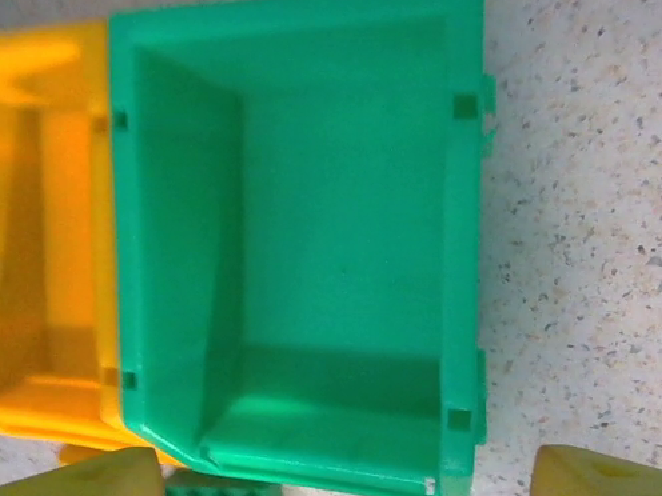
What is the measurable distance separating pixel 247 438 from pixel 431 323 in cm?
9.1

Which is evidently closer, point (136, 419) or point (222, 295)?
point (136, 419)

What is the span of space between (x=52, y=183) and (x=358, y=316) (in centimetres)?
17.9

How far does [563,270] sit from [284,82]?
138 millimetres

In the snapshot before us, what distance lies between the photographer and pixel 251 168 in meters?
0.245

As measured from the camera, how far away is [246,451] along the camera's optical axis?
0.205m

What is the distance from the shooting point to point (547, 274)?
0.212 metres

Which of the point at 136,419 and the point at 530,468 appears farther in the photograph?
the point at 530,468

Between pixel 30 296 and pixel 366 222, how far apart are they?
0.609 feet

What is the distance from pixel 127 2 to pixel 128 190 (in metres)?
0.140

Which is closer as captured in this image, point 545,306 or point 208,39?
point 208,39

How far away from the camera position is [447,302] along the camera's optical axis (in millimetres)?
148

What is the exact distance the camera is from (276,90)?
0.763 ft

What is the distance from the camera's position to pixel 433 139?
220 millimetres

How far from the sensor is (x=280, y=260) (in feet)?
0.796

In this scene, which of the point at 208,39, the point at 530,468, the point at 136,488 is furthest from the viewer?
the point at 530,468

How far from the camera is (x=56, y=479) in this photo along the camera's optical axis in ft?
0.244

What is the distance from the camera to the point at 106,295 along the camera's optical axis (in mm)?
185

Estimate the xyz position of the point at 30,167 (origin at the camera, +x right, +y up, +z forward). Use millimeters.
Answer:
(-158, 42, 277)

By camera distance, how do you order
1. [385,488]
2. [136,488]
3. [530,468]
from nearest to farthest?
[136,488] → [385,488] → [530,468]

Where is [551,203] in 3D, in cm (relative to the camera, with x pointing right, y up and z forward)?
(8.9, 1.8, 21.0)

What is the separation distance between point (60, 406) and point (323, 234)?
152 millimetres

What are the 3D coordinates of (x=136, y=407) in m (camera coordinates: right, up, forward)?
(-0.068, -0.056, 0.180)
